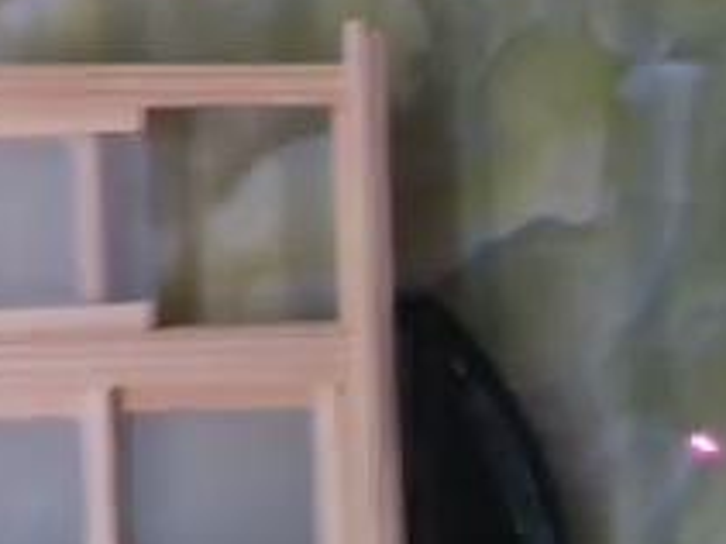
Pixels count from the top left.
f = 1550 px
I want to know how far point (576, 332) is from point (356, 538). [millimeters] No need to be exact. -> about 74 millimeters
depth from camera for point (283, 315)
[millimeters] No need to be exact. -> about 371 millimeters
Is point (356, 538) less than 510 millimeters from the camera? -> yes
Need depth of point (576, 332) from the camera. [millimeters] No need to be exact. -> about 383 millimeters
